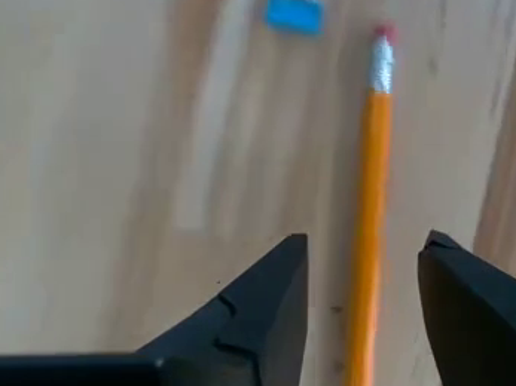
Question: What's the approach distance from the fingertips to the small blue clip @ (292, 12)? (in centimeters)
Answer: Approximately 4.2 centimeters.

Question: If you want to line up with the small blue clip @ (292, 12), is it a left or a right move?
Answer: Left, that's it.

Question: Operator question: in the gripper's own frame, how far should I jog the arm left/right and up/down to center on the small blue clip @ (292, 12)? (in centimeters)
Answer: Move the gripper 2.0 centimeters to the left and 5.1 centimeters up.

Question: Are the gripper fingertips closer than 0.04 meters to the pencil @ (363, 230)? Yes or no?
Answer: Yes.

